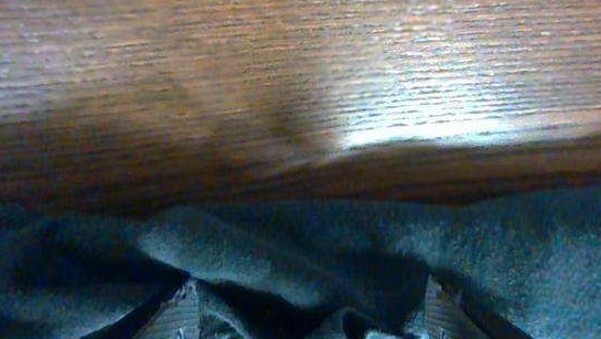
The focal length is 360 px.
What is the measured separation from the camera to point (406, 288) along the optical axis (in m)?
0.110

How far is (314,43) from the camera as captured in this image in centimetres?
10.0

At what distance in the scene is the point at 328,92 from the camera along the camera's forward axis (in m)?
0.107

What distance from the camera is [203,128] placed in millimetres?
107

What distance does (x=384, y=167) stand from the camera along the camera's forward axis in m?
0.120

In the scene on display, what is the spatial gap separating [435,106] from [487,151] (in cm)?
2.8

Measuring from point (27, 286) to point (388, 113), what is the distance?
0.111 m

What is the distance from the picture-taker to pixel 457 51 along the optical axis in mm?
106

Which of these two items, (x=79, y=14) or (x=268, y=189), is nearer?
(x=79, y=14)

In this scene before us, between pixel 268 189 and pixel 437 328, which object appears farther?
pixel 268 189

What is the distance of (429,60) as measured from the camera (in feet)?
0.347

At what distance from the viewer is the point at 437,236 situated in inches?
4.27

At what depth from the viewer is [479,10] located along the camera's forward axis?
102mm

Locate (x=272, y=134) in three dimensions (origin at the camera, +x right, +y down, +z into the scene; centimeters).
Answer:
(-0.8, -1.1, 11.0)

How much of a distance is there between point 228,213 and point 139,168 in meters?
0.031

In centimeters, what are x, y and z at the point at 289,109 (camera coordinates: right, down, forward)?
(-0.3, -1.8, 10.8)

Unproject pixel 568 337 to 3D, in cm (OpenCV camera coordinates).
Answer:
(9.4, 5.9, 12.1)

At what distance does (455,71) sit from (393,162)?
1.37 inches

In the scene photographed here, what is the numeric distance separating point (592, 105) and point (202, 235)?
0.138 meters

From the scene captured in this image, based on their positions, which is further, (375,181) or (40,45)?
(375,181)

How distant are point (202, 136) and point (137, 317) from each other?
5.3cm
